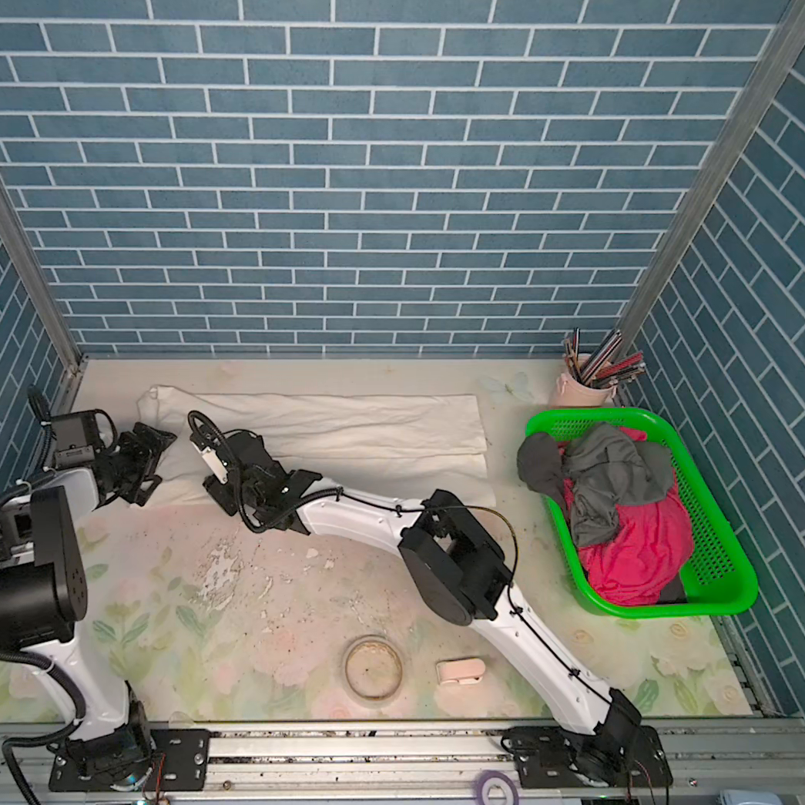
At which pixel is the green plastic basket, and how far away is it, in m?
(724, 580), 0.863 m
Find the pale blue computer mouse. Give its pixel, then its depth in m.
(757, 804), 0.706 m
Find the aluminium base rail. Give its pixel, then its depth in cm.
(758, 759), 77.3 cm
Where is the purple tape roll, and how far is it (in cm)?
(485, 781), 73.0 cm
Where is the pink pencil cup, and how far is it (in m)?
(567, 392), 1.064 m
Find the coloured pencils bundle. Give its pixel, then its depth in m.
(602, 363), 1.072 m
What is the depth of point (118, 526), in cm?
97.5
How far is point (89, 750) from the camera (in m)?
0.638
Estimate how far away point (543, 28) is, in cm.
79.0
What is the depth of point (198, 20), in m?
0.781
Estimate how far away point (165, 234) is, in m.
1.042
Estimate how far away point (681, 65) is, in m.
0.831
